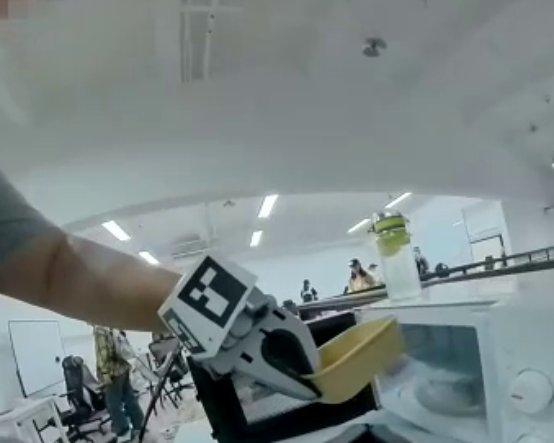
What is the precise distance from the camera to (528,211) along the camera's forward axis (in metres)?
3.787

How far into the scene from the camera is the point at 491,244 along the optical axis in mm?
3794

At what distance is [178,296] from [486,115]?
190.62 inches

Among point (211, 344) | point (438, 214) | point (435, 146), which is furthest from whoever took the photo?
point (438, 214)

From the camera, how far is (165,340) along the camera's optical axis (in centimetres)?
343.7

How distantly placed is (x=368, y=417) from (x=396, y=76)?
12.167 ft

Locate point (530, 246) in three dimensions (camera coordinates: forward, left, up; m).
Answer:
(3.527, -5.301, -0.112)

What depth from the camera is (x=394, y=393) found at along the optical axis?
1.268 ft

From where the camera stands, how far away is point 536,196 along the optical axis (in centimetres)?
368.4

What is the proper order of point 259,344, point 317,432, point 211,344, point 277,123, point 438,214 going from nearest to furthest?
point 211,344
point 259,344
point 317,432
point 277,123
point 438,214

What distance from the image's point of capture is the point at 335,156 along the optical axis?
2782 millimetres

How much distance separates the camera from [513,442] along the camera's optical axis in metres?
0.096

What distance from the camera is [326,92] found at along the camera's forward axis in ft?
9.546

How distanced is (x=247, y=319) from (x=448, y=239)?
5.591m

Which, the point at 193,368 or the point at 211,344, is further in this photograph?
the point at 193,368

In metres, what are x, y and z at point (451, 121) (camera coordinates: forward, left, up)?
(3.322, -2.533, 1.778)

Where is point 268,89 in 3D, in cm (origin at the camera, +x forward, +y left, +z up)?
(278.7, 15.2, 141.8)

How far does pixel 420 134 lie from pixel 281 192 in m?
2.145

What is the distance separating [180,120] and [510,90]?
4210mm

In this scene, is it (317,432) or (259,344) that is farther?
(317,432)

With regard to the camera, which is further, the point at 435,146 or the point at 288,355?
the point at 435,146

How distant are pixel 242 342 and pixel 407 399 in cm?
36.5

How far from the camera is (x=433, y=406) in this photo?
0.284 metres
